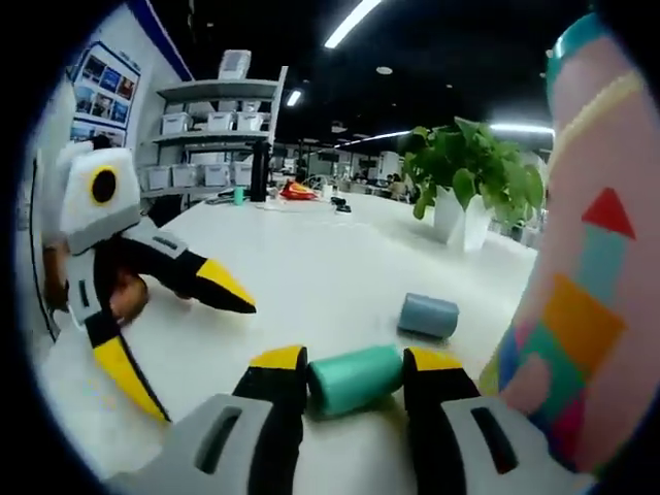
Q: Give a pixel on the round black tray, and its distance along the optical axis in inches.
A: Not found
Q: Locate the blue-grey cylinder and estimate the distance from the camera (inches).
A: 428,316, 5.9 inches
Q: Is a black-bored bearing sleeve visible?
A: No
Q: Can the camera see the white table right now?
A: Yes
